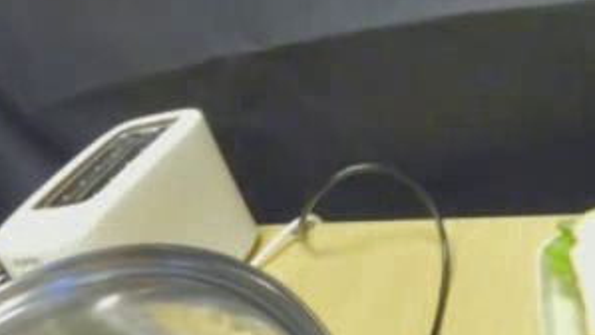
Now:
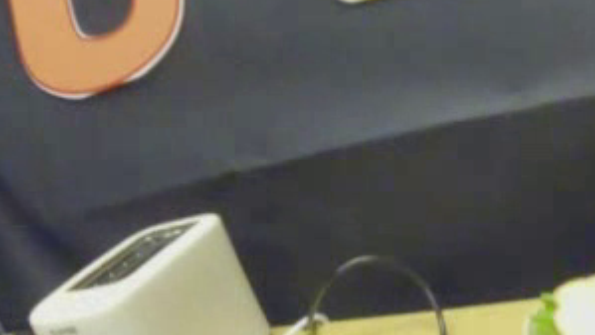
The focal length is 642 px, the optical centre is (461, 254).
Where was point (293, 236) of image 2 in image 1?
[286, 127]
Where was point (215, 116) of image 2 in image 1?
[203, 1]
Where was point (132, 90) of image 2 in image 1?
out of view
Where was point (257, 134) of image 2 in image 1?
[249, 21]
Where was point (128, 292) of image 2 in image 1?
[99, 210]
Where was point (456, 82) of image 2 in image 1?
out of view
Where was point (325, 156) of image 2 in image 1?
[324, 46]
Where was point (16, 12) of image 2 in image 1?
out of view
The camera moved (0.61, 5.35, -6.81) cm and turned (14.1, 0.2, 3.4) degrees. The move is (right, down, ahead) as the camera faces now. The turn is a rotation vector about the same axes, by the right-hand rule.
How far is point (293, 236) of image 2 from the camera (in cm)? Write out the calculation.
In image 1: (286, 127)
Lens distortion: too large to triangulate
Depth by eye ≈ 76.2 cm
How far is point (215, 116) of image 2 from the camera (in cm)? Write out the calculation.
In image 1: (203, 1)
Lens distortion: too large to triangulate
Depth by eye ≈ 71.0 cm
